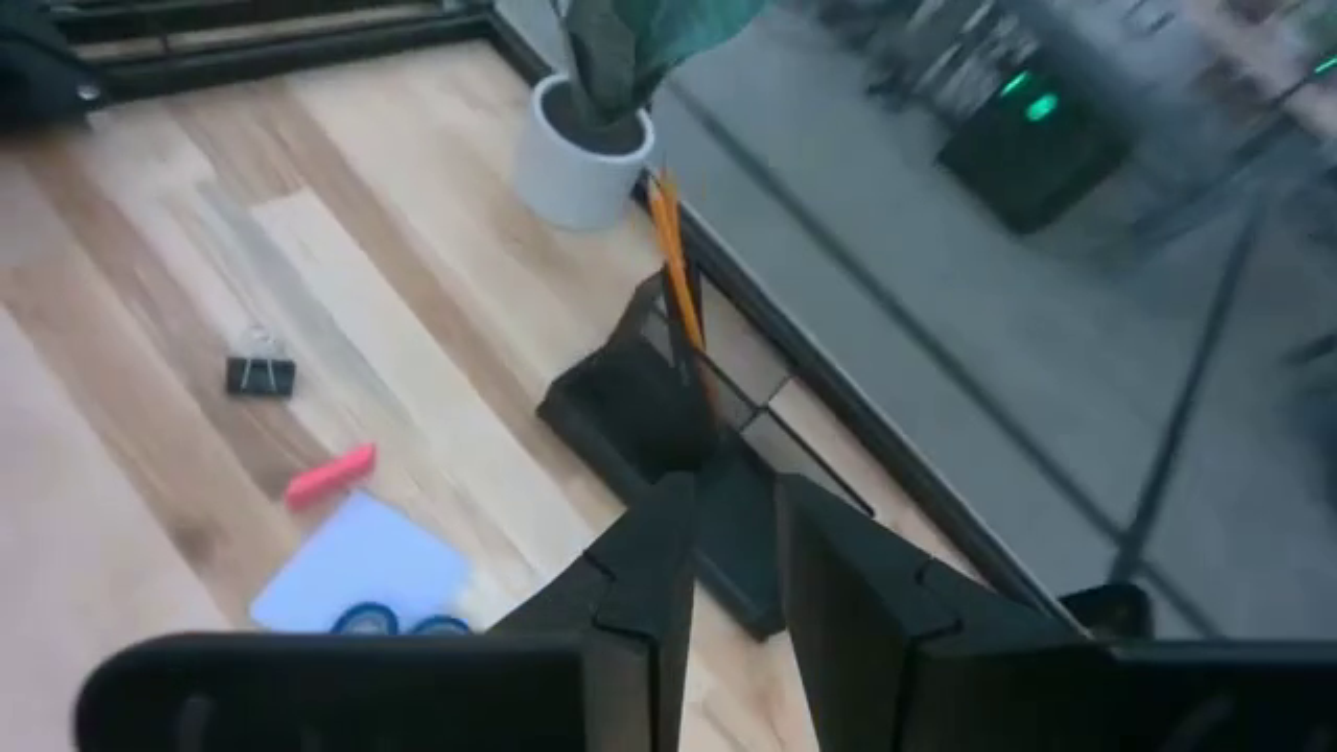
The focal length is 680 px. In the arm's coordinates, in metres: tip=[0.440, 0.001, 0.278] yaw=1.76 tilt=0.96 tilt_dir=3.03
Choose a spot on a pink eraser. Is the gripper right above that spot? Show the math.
Pink eraser: at (337, 473)
Spot straight below the gripper: (463, 690)
Gap right in the picture ≈ -0.082 m
Gap up in the picture ≈ 0.099 m
Picture right, in the arm's axes = (cos(yaw), sin(yaw)) = (cos(1.76), sin(1.76)) = (-0.188, 0.982)
Picture up, in the arm's axes = (-sin(yaw), cos(yaw)) = (-0.982, -0.188)
Move = gap right * picture right + gap up * picture up = -0.082 * (-0.188, 0.982) + 0.099 * (-0.982, -0.188) = (-0.082, -0.099) m
Goal = tip + move = (0.440, 0.001) + (-0.082, -0.099) = (0.358, -0.098) m
Distance to move = sqrt((-0.082)^2 + (-0.099)^2) = 0.129 m
Lined up (within 0.02 m)? 0.129 >= 0.02, so no
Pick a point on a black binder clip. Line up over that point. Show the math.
Black binder clip: at (262, 372)
Spot straight below the gripper: (463, 690)
Gap right in the picture ≈ -0.133 m
Gap up in the picture ≈ 0.154 m
Picture right, in the arm's axes = (cos(yaw), sin(yaw)) = (cos(1.76), sin(1.76)) = (-0.188, 0.982)
Picture up, in the arm's axes = (-sin(yaw), cos(yaw)) = (-0.982, -0.188)
Move = gap right * picture right + gap up * picture up = -0.133 * (-0.188, 0.982) + 0.154 * (-0.982, -0.188) = (-0.126, -0.160) m
Goal = tip + move = (0.440, 0.001) + (-0.126, -0.160) = (0.314, -0.159) m
Distance to move = sqrt((-0.126)^2 + (-0.160)^2) = 0.204 m
Lined up already (within 0.02 m)? 0.204 >= 0.02, so no
